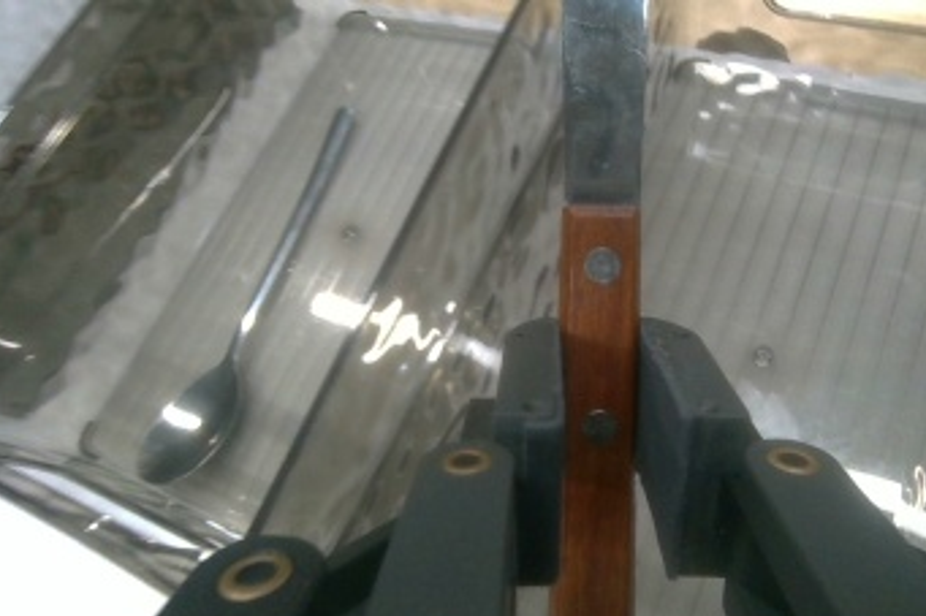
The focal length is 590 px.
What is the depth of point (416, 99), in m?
0.288
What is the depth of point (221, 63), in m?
0.282
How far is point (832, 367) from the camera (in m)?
0.202
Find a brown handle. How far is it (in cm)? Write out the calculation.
Location: (598, 337)
Edges: (561, 324), (640, 326)
Span in pixels = √((640 − 561)² + (326 − 324)²) = 79 px
Physical span ≈ 1.1 cm
Distance from the camera = focal length × physical span / span in pixels = 590 × 1.1 / 79 = 8.2 cm
